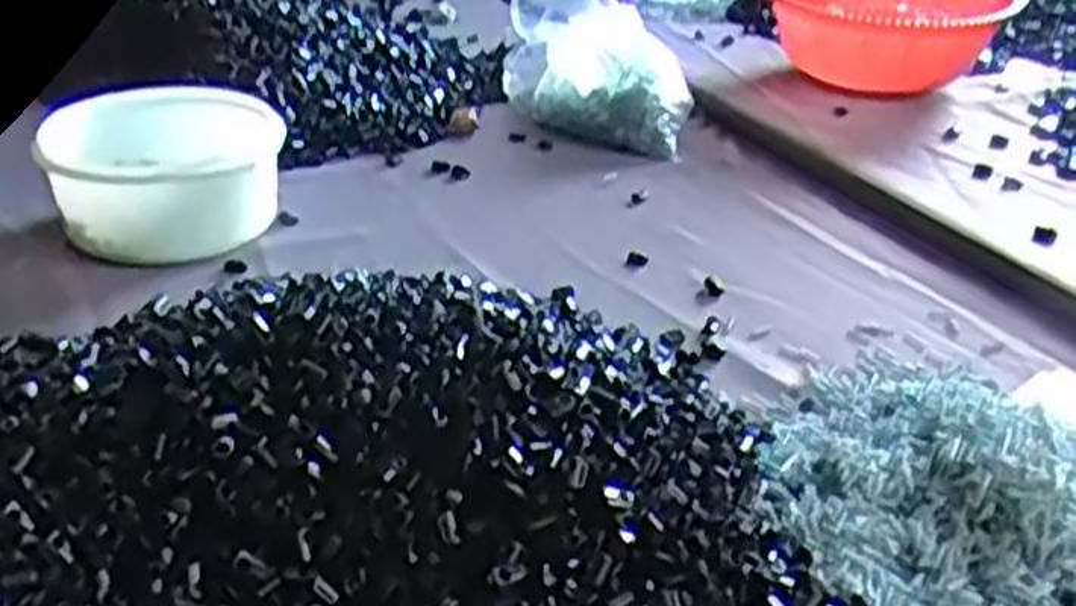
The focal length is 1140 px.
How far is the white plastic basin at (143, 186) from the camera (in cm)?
82.1
